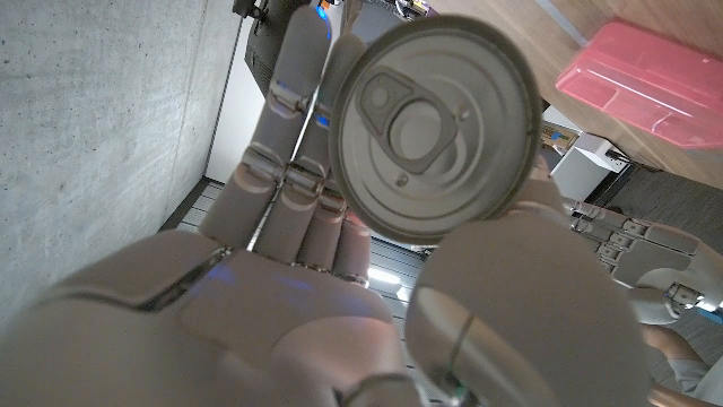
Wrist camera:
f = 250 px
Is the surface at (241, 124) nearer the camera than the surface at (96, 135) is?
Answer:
No.
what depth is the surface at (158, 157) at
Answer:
132.8 cm.
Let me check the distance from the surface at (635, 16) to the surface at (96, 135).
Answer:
126.9 cm.
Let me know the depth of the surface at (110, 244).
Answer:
112.9 cm.
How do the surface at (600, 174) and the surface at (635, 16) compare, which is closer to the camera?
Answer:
The surface at (635, 16).
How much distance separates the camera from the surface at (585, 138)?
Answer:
75.2 cm.
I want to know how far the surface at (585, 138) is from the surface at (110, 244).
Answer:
187.1 cm.
